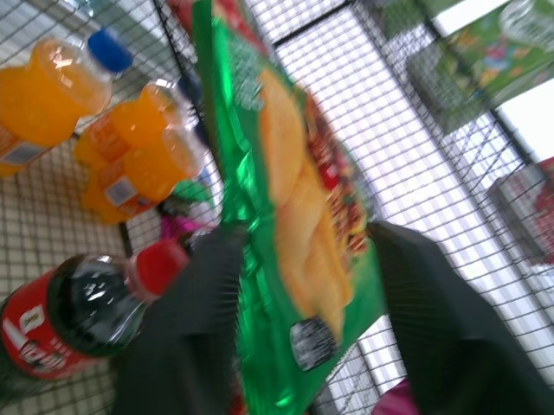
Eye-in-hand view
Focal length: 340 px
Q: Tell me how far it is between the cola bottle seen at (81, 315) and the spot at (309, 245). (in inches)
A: The 3D distance between the cola bottle seen at (81, 315) and the spot at (309, 245) comes to 5.1 in.
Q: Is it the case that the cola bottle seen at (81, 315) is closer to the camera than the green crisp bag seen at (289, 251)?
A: No.
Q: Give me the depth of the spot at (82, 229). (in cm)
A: Looking through the camera, the spot at (82, 229) is about 33.6 cm away.
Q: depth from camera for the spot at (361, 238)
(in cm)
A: Along the camera's viewing axis, the spot at (361, 238) is 17.3 cm out.
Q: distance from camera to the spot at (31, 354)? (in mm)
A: Along the camera's viewing axis, the spot at (31, 354) is 175 mm out.
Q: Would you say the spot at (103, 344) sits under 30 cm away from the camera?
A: Yes.
